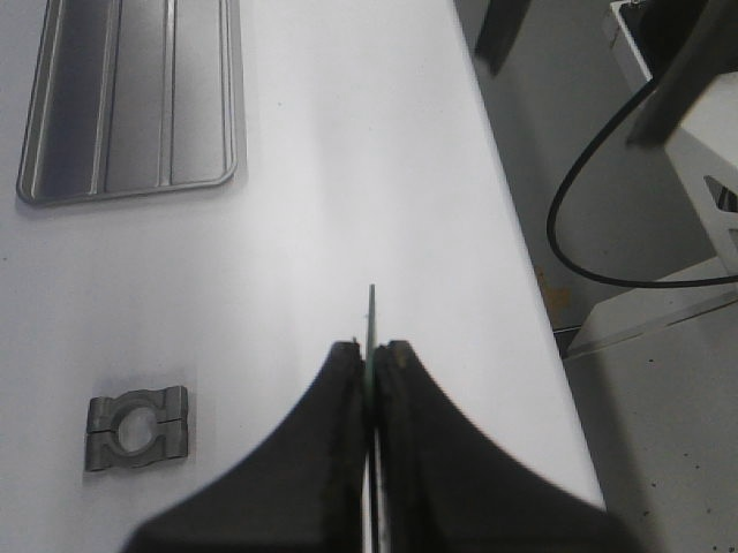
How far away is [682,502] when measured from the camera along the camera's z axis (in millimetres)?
609

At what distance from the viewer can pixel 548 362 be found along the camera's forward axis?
0.328m

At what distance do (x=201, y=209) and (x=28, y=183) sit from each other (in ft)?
0.366

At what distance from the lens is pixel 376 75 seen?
1.376 ft

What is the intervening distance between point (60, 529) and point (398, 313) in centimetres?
20.8

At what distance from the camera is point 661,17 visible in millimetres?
405

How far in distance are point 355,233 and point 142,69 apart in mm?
204

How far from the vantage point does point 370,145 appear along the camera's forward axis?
1.289ft

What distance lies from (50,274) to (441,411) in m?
0.337

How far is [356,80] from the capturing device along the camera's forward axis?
0.417 meters

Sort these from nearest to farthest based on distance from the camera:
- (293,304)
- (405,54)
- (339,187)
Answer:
(293,304) → (339,187) → (405,54)

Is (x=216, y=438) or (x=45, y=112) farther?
(x=45, y=112)

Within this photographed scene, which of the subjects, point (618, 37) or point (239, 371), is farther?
point (618, 37)

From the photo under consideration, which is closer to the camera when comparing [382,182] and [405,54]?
[382,182]

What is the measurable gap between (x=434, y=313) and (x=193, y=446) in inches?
6.03

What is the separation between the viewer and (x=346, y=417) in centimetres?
8.3

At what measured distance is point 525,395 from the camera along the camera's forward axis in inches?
12.60

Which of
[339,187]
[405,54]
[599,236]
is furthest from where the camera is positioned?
[599,236]

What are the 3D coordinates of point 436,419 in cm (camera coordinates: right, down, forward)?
(0.9, 2.4, 8.1)

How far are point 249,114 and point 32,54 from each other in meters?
0.170

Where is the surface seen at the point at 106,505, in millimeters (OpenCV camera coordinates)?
(-135, 129, 295)

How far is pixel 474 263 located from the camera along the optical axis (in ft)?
1.163

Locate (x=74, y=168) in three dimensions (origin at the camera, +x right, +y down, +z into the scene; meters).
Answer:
(-0.195, -0.056, 0.379)
